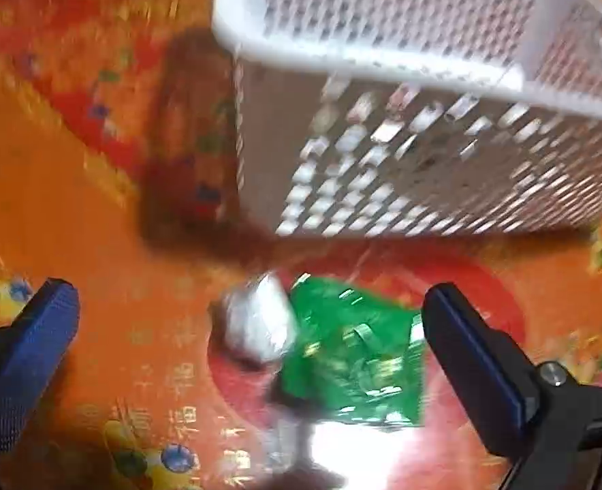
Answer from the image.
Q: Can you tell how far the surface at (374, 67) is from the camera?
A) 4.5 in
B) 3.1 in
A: A) 4.5 in
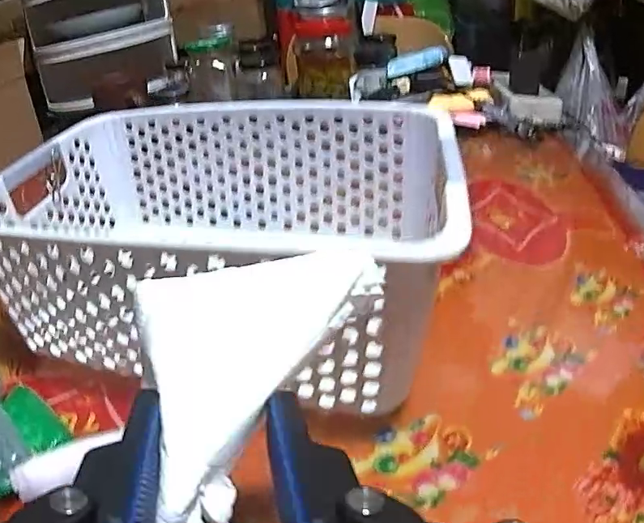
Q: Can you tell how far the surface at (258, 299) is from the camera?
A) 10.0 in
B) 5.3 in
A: B) 5.3 in
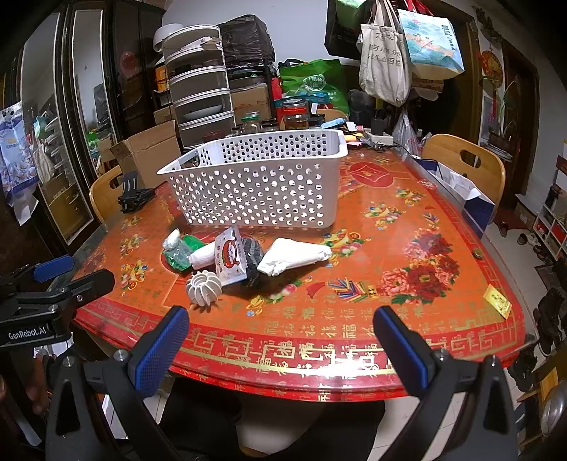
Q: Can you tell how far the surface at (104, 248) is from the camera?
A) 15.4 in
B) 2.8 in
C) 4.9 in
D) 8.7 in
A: A) 15.4 in
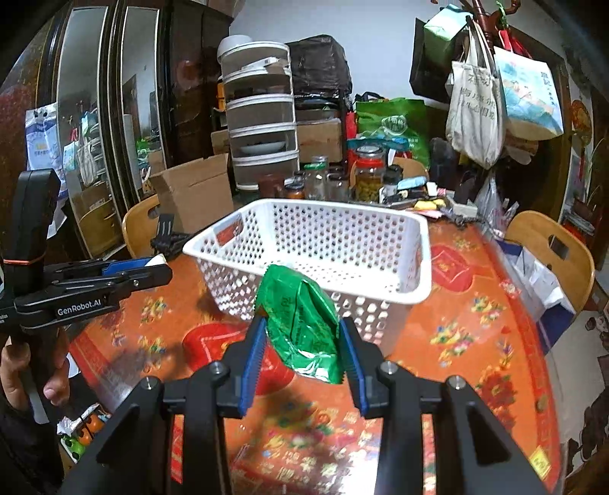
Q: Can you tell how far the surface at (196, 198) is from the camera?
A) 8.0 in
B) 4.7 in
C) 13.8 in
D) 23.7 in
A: D) 23.7 in
